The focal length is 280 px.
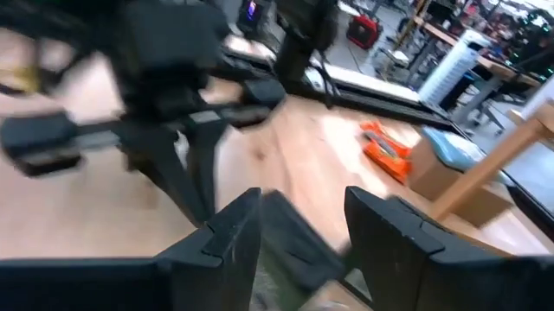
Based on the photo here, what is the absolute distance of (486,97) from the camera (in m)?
2.634

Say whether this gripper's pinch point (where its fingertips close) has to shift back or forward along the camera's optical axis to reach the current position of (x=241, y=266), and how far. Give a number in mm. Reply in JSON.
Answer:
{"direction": "back", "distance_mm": 30}

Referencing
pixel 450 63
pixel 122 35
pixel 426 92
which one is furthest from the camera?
pixel 426 92

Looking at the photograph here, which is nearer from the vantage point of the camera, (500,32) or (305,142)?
(305,142)

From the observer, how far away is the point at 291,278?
0.125 metres

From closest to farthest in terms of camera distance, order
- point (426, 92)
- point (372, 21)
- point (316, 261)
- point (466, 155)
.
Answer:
point (316, 261), point (466, 155), point (426, 92), point (372, 21)

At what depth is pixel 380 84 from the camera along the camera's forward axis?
0.660m

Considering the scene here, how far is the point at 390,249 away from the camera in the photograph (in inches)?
2.83

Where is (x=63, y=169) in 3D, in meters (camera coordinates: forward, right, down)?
(0.189, -0.143, 0.010)

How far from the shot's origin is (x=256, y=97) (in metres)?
0.214

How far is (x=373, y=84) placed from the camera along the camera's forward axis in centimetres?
63.1

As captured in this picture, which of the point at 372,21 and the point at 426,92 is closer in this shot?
the point at 426,92

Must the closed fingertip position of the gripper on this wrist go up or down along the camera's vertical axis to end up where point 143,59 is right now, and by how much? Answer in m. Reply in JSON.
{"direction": "up", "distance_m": 0.068}

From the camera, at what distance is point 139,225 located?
200mm

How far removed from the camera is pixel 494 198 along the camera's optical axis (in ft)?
1.096

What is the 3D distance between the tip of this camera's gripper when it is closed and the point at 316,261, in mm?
40

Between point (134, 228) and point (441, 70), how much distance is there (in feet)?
7.451

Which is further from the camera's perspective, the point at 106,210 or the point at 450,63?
the point at 450,63

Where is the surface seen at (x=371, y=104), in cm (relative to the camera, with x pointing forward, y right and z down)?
(50.1, 17.3, -9.1)

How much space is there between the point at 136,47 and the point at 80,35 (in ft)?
0.252

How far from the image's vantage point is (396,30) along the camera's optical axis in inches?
147.27

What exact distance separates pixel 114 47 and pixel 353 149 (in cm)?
30.9

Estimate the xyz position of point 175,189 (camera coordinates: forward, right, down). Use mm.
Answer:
(178, -63, 22)

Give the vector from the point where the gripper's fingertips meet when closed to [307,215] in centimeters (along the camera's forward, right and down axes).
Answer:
(15.9, 2.1, 3.9)

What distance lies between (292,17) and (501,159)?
0.945 feet

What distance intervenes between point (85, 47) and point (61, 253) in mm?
137

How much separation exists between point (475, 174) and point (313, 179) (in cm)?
16.6
